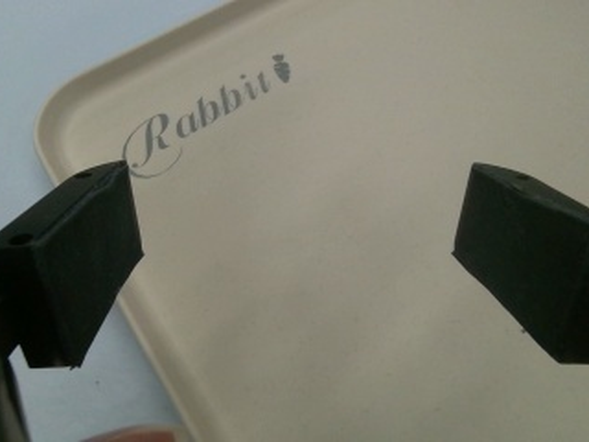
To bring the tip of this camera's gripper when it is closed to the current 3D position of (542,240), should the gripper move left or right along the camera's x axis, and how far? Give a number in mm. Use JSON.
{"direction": "right", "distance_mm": 46}

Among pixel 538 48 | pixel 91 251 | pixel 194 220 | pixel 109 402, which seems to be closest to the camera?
pixel 91 251

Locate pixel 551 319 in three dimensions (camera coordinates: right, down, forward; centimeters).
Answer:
(4.7, 1.8, 7.5)

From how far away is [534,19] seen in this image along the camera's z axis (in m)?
0.237

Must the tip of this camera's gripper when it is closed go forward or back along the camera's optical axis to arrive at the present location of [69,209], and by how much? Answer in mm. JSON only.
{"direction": "back", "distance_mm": 33}

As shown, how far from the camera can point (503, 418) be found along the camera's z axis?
15.2 centimetres

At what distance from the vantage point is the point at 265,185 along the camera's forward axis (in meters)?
0.188

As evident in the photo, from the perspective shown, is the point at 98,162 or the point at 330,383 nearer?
the point at 330,383

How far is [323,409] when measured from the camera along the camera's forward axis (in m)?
0.150

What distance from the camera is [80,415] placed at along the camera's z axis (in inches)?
5.71

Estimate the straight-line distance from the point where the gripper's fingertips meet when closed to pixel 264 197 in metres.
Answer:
0.079

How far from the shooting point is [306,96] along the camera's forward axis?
0.689 ft

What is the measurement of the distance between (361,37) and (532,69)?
94mm

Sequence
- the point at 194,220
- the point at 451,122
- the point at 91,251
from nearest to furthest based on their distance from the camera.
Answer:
the point at 91,251 < the point at 194,220 < the point at 451,122

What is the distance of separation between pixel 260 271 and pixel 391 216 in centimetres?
6.5

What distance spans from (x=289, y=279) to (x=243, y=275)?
20 millimetres

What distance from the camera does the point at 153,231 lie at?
6.91 inches

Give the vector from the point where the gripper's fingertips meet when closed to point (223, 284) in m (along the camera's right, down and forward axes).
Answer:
(-0.030, 0.031, 0.060)

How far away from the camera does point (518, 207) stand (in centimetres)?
8.2

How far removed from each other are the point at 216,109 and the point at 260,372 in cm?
13.0

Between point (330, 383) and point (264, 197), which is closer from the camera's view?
point (330, 383)

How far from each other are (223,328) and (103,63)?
149mm

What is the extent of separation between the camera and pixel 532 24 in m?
0.235

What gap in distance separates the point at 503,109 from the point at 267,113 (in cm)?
12.2

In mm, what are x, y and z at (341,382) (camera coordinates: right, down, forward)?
(18, 62, 155)

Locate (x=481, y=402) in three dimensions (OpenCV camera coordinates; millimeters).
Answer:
(71, 69, 154)
